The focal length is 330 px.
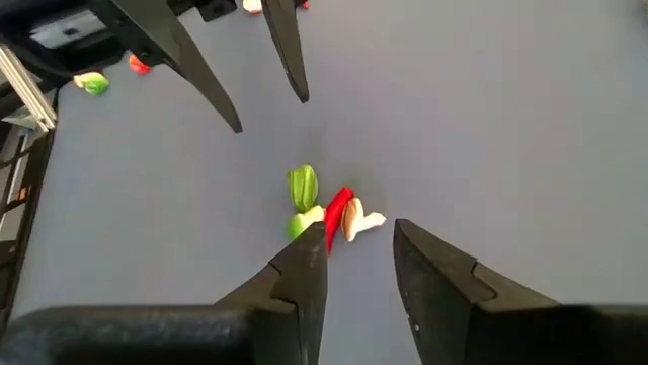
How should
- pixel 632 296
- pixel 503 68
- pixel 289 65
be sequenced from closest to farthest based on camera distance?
pixel 289 65 → pixel 632 296 → pixel 503 68

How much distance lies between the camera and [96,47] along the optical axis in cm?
17.3

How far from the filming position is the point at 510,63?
0.268 metres

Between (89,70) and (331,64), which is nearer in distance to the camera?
(89,70)

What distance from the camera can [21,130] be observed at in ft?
1.712

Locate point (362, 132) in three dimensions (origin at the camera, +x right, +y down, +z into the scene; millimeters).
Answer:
(34, -43, 289)

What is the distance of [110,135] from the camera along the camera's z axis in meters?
0.426

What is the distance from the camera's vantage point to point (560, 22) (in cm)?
26.9

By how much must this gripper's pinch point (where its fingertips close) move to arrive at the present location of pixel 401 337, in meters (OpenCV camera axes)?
(0.039, 0.079, 0.098)

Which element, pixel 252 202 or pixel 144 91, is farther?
pixel 144 91

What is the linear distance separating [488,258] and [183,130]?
332 millimetres

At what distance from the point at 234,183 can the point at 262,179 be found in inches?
1.22

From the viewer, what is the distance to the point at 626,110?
22.1 cm

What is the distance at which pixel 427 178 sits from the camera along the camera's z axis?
24.9 centimetres

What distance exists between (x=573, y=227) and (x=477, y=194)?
5.8 centimetres

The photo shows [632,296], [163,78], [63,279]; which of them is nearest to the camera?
[632,296]

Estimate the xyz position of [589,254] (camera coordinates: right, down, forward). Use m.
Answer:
(0.157, 0.043, 0.193)

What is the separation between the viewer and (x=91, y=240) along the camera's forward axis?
1.142 feet

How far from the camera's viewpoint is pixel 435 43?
0.305m

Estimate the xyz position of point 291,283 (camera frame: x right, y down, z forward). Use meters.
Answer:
(-0.006, 0.020, 0.066)

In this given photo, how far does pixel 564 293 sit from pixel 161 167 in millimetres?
370

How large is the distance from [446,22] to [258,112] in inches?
8.00

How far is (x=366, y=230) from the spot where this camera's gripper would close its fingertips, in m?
0.140

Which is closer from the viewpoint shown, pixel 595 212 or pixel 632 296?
pixel 632 296

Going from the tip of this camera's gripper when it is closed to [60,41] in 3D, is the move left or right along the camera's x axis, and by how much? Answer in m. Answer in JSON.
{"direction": "left", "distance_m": 0.136}

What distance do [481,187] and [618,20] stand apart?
0.566 ft

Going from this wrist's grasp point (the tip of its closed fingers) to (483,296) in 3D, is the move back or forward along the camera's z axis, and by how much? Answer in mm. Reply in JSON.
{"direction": "back", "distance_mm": 49}
